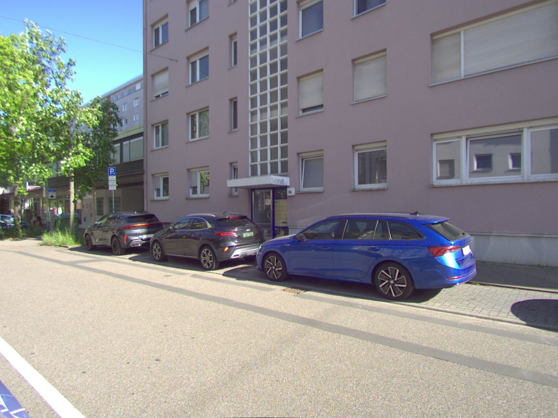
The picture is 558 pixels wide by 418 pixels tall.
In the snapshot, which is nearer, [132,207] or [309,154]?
[309,154]

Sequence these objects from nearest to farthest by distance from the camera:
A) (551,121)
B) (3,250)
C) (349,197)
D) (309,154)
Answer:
(551,121) < (349,197) < (309,154) < (3,250)

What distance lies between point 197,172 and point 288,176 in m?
5.89

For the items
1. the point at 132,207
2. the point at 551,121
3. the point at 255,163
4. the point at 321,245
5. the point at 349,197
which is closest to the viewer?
the point at 321,245

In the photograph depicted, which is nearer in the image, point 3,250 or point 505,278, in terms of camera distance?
point 505,278

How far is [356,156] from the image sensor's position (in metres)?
11.5

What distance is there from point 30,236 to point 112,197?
6881 millimetres

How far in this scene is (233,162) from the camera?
49.3 feet

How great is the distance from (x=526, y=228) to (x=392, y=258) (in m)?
4.68

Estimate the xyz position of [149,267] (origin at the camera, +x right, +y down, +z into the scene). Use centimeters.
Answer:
(-380, 168, 1010)

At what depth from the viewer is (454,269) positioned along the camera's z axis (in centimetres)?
561

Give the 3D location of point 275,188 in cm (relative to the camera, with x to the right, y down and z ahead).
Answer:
(-13, -79, 1370)

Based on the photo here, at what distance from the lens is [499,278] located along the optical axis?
731 centimetres

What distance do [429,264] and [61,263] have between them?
428 inches

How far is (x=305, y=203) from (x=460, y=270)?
7306 millimetres

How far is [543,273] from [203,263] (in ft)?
25.7

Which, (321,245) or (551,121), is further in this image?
(551,121)

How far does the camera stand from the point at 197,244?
941cm

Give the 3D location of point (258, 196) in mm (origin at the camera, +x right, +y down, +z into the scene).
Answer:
(-895, -526, 15010)

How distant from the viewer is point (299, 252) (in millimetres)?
7261

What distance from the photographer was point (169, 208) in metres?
18.1

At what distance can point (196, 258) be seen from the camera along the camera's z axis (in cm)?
972

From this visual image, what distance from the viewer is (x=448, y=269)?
5.64 m
